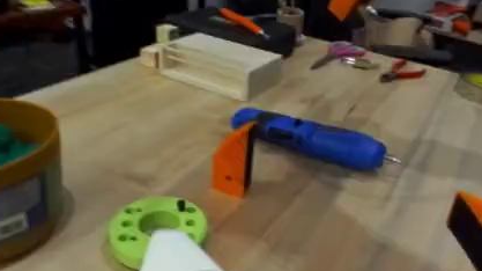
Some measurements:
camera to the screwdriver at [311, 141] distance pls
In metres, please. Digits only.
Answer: 0.526
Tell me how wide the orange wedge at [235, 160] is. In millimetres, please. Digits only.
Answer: 43
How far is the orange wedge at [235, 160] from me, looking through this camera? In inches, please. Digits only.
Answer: 17.5
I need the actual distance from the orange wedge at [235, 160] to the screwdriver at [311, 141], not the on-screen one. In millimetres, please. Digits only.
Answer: 126
